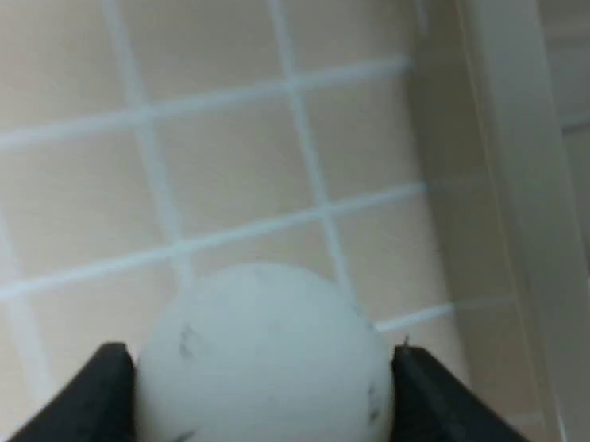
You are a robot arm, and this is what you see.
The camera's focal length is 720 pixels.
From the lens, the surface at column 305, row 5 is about 21.8 cm away.
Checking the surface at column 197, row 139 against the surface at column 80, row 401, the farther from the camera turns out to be the surface at column 197, row 139.
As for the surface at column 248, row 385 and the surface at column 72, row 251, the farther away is the surface at column 72, row 251.
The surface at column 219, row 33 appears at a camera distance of 20.9 cm.
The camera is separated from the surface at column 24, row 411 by 19.0 cm.
